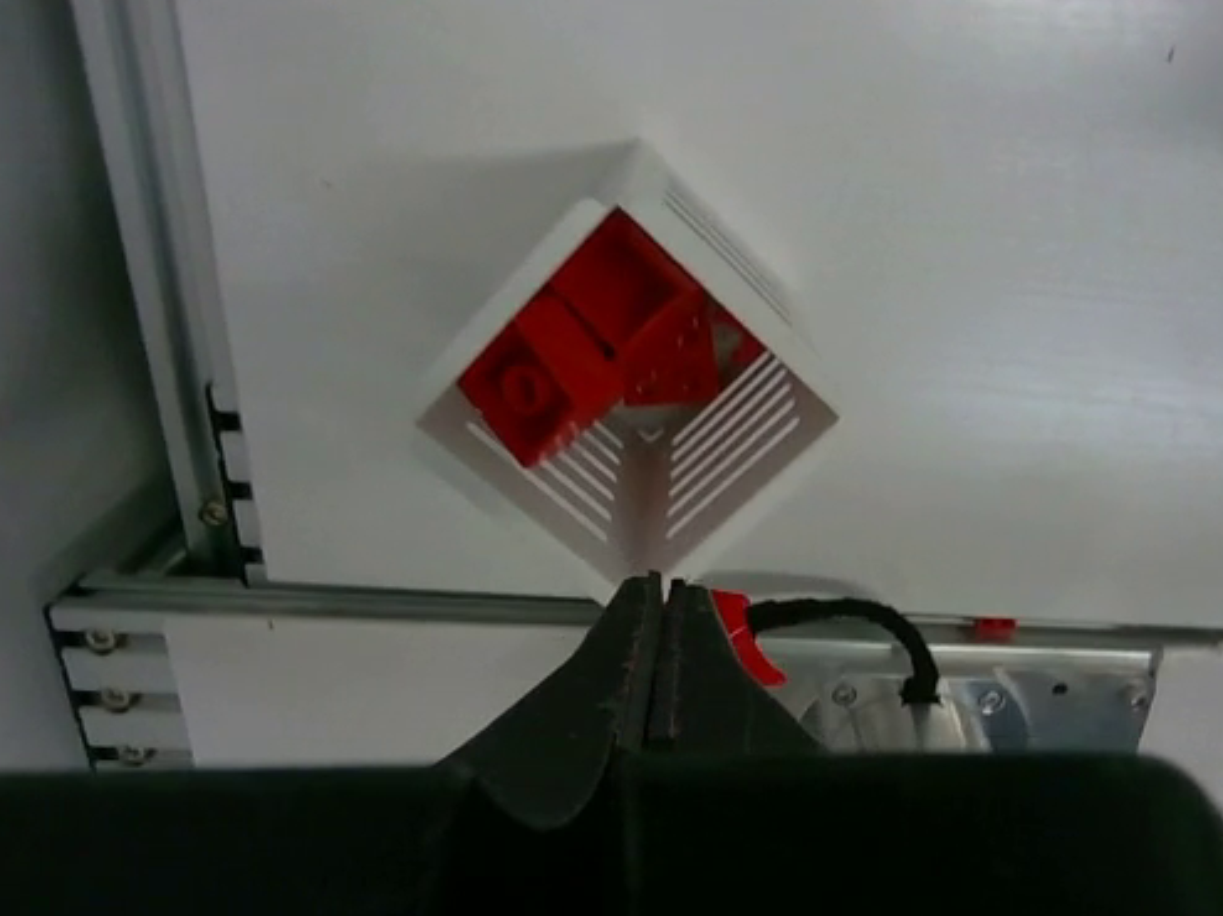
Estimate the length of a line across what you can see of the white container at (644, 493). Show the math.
True span ≈ 8.4 cm
Opposite edges: (508, 280), (771, 507)
Apparent span = √((771 - 508)² + (507 - 280)²) = 347 px
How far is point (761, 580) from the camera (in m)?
0.381
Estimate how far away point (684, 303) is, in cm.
26.1
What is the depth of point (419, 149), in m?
0.307
